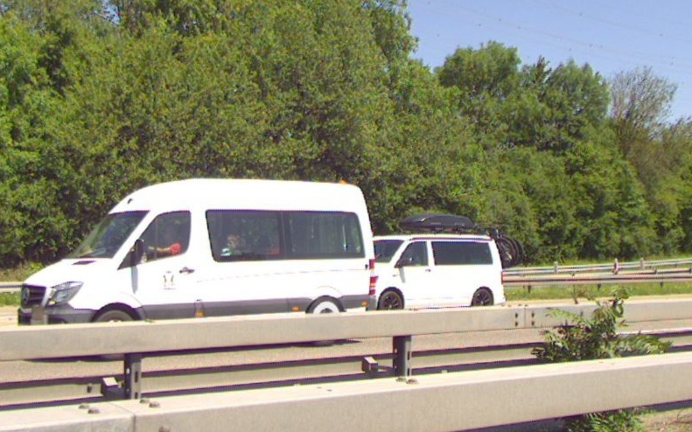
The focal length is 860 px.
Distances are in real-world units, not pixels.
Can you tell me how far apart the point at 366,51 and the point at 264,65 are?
8152 millimetres

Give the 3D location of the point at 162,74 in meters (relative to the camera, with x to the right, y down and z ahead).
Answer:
(-8.07, -5.97, 37.16)

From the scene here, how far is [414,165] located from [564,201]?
1740 centimetres

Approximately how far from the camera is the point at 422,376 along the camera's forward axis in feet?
21.3

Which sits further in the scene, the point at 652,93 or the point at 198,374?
the point at 652,93

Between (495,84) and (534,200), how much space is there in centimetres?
1063

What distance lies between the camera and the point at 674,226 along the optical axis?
72.6m

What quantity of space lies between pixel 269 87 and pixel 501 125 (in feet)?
88.2

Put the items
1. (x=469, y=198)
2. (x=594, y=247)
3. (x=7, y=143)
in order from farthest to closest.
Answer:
1. (x=594, y=247)
2. (x=469, y=198)
3. (x=7, y=143)

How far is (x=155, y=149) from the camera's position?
34752 mm

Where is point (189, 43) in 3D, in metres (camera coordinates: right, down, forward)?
(-6.73, -7.15, 36.56)

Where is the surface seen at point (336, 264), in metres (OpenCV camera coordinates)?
(-0.19, 0.77, 14.26)

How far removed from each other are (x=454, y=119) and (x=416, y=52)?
4926 millimetres

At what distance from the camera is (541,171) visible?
59.8 meters

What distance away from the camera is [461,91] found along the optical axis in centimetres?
6235

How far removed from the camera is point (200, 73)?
36658 millimetres

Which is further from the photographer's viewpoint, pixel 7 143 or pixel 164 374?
pixel 7 143

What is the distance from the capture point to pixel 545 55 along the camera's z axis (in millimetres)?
66360

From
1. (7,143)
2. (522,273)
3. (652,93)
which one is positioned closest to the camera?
(522,273)

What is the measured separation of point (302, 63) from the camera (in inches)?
1611

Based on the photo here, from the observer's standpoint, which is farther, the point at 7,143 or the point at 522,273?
the point at 7,143

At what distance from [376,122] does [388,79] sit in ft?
32.1

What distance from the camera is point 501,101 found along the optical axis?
62.0 metres
